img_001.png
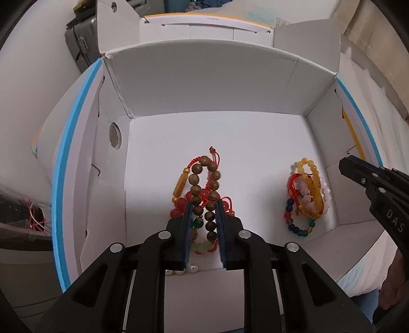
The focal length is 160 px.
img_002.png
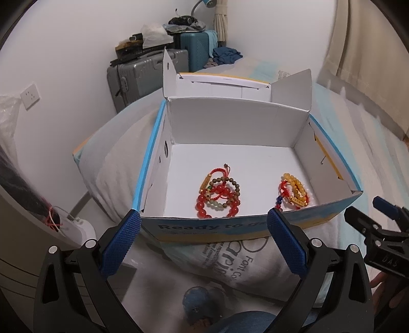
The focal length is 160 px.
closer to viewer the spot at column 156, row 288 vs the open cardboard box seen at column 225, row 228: the open cardboard box seen at column 225, row 228
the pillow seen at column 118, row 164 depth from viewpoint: 13.2 inches
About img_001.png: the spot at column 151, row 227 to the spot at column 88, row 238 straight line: 3.5 inches
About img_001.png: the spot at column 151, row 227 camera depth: 6.8 inches
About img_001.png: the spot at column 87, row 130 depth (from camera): 4.0 inches
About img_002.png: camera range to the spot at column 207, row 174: 12.4 inches
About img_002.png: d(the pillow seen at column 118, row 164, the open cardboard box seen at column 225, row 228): 11.5 inches
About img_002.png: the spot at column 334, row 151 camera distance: 9.0 inches
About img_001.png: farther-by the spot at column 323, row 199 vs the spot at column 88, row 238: 4.2 inches
